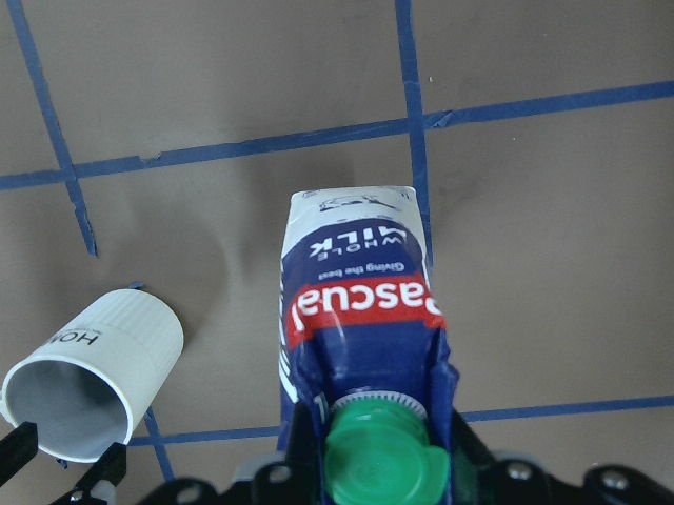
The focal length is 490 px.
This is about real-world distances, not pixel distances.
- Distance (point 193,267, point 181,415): 5 in
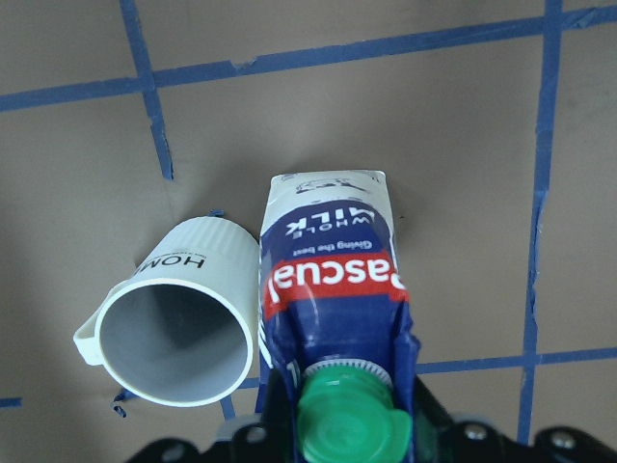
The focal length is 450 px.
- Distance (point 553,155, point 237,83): 8 in
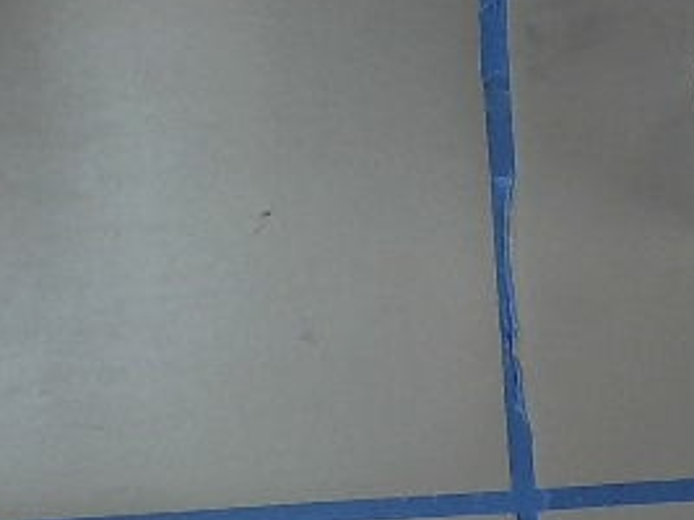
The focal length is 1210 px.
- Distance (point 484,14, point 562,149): 2 in
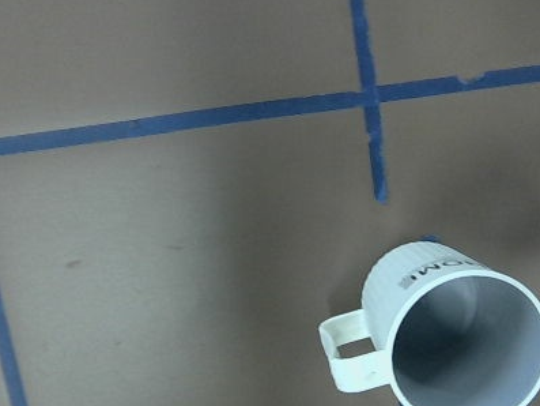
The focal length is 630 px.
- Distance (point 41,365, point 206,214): 6 in
